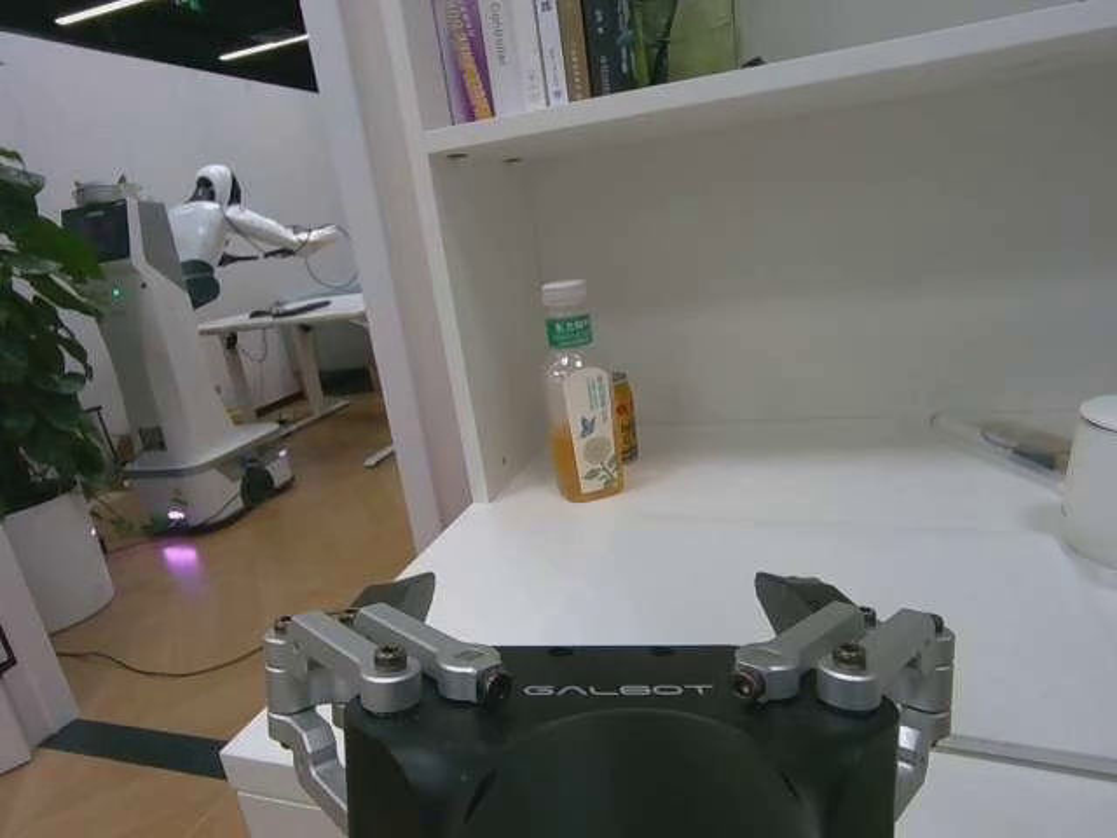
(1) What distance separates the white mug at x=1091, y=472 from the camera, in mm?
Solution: about 439 mm
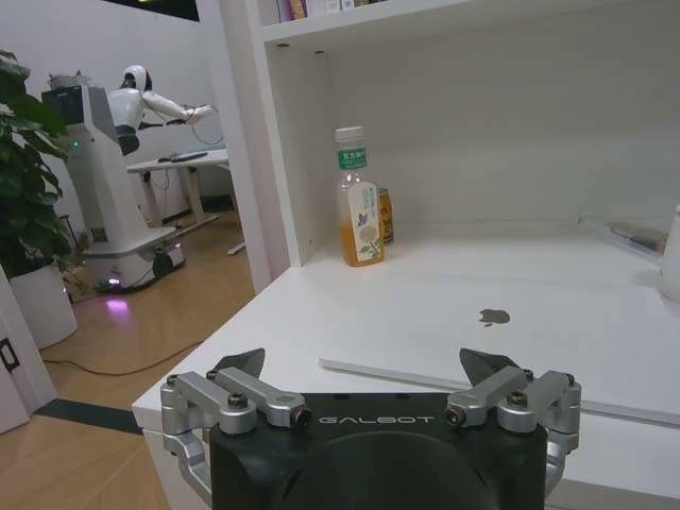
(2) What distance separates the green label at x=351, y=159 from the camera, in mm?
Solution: about 598 mm
